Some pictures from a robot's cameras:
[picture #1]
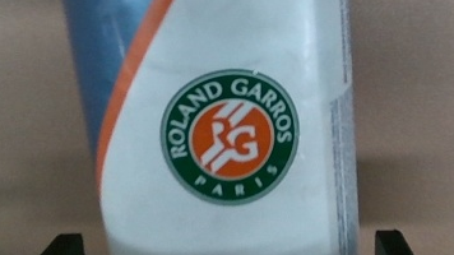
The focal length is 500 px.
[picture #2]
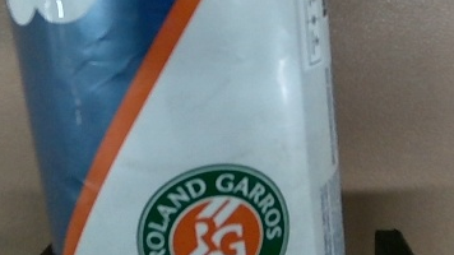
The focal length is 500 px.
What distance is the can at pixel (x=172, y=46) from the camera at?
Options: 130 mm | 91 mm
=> 91 mm
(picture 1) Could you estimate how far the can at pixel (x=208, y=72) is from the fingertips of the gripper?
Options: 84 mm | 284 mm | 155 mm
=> 84 mm
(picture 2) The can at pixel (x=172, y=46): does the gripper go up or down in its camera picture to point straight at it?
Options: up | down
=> up
